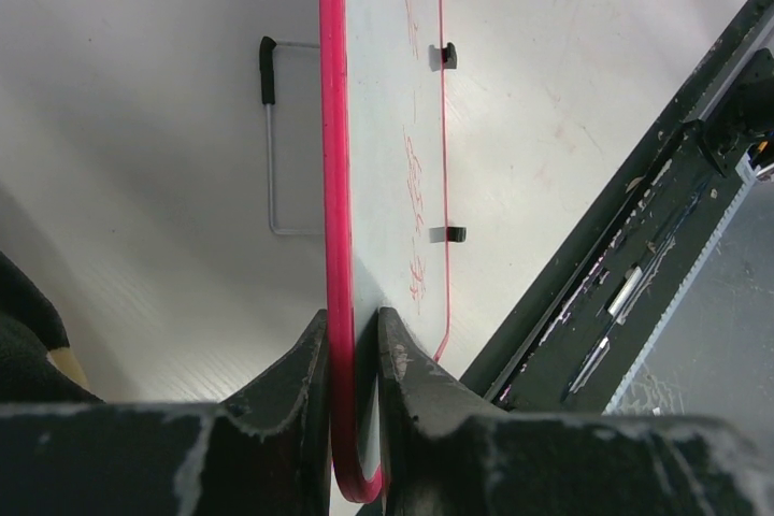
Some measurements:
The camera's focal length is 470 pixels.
Operator: Tell me the sideways offset of the board at (382, 37) relative to the end effector.
Robot: right: 0.9 centimetres
Operator: Along the gripper's axis, how far is the board at (382, 37) ahead of the jaws?
Robot: 8.0 centimetres
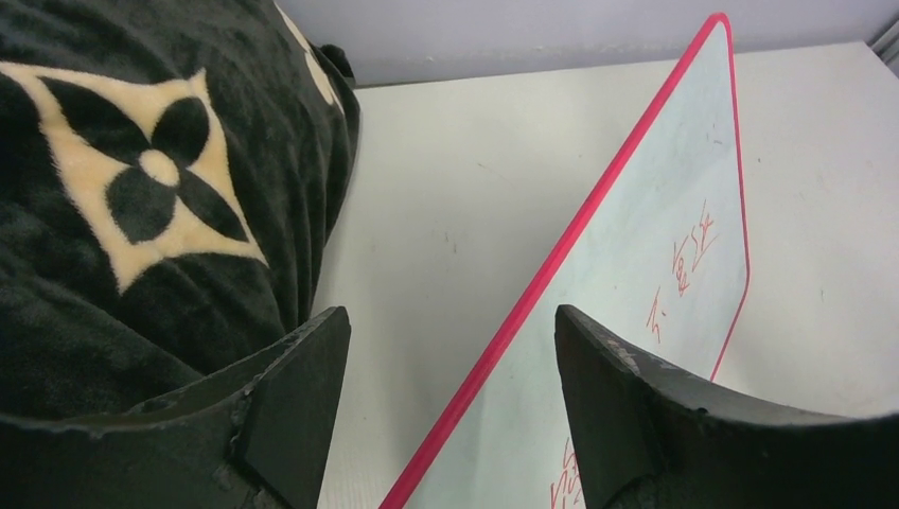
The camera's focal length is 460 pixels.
Operator: Tell me the sideways offset of the red writing at (563, 488) relative to the end effector.
Robot: right: 5.9 centimetres
Operator: Along the gripper's axis, how far is the board at (647, 262) ahead of the jaws?
Robot: 9.2 centimetres
